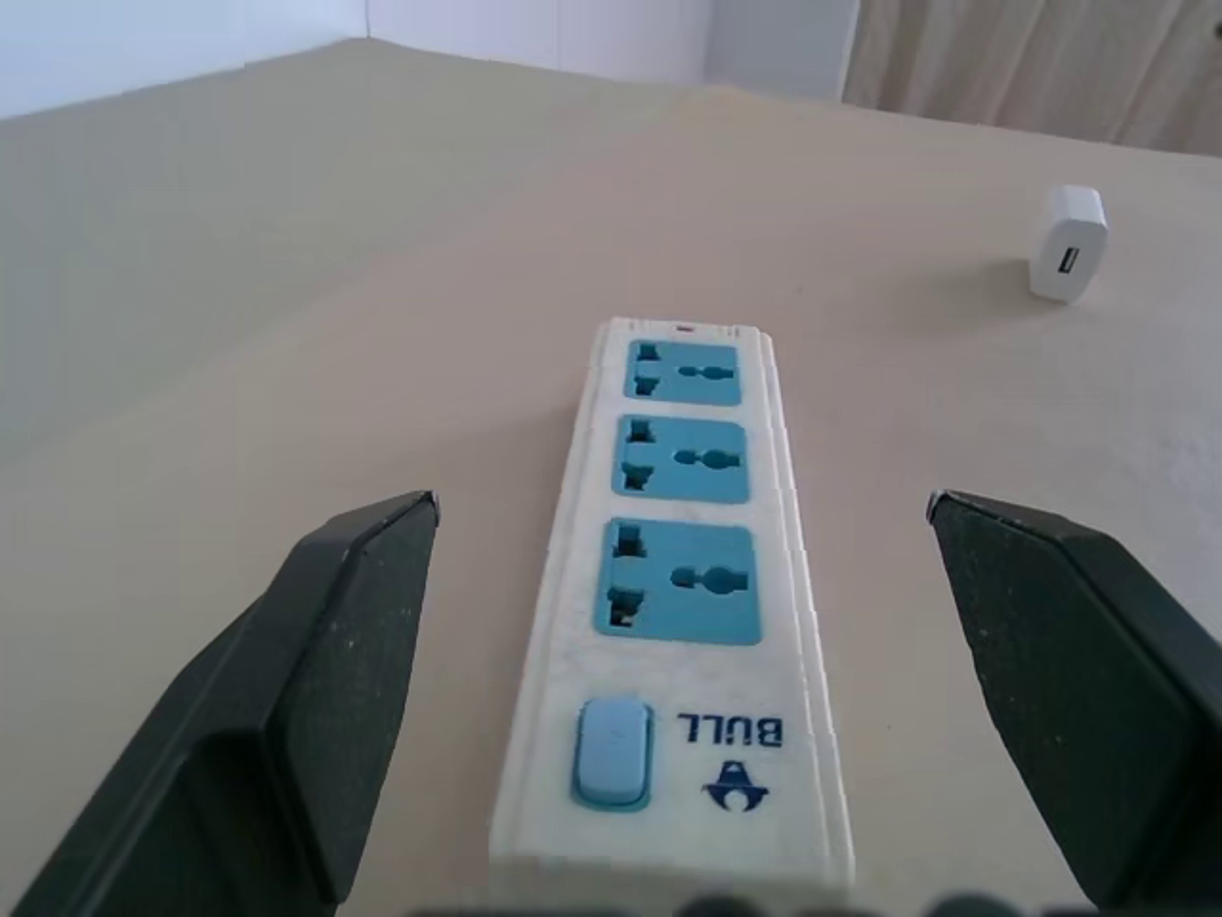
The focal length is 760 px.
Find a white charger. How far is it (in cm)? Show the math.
Position in the image: (1072, 234)
Opposite edges: (1058, 300), (1082, 186)
Size in the image = sqrt((1082 - 1058)^2 + (300 - 186)^2) = 116 px
Physical size ≈ 5.3 cm
Distance = focal length * physical size / size in the image = 760 * 5.3 / 116 = 34.7 cm
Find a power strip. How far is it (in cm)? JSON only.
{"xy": [673, 774], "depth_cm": 11.5}
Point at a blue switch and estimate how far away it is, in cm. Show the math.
Position in the image: (617, 725)
Opposite edges: (611, 698), (611, 809)
Size in the image = 809 - 698 = 111 px
Physical size ≈ 1.7 cm
Distance = focal length * physical size / size in the image = 760 * 1.7 / 111 = 11.6 cm
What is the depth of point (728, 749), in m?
0.119
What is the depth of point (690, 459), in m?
0.185
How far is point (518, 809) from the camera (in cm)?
11.1
